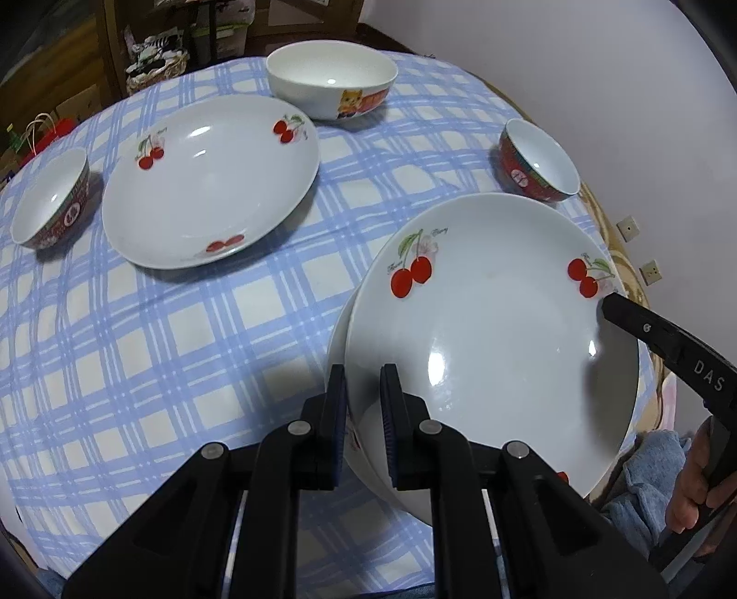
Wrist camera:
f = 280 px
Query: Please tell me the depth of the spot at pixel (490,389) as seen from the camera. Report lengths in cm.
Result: 14.7 cm.
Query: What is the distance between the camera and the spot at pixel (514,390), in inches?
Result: 5.8 in.
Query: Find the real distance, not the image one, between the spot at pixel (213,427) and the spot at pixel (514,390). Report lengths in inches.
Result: 7.3 in.
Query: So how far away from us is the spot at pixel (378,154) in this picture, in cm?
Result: 22.9 cm.
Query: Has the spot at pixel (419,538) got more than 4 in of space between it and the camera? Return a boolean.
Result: True
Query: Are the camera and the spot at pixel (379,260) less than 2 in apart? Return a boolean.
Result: False
